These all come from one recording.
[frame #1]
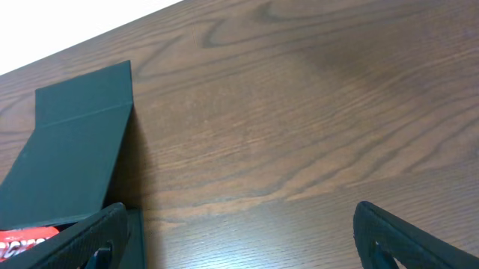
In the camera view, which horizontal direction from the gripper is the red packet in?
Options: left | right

left

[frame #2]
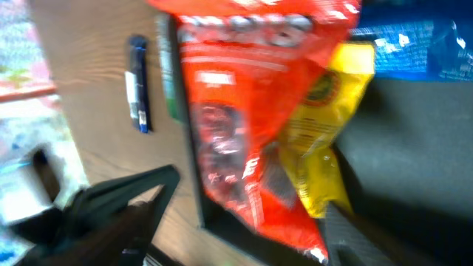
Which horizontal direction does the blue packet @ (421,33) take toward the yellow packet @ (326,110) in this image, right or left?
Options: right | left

left

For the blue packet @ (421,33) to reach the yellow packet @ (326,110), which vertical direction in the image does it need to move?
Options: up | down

down

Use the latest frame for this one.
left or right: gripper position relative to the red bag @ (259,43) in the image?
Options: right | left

left

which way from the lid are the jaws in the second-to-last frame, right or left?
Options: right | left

right

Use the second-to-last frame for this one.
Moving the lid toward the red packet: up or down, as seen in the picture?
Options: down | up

down

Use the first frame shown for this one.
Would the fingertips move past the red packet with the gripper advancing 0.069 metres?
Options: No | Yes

No

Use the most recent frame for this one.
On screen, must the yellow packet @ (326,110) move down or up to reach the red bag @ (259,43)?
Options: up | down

up

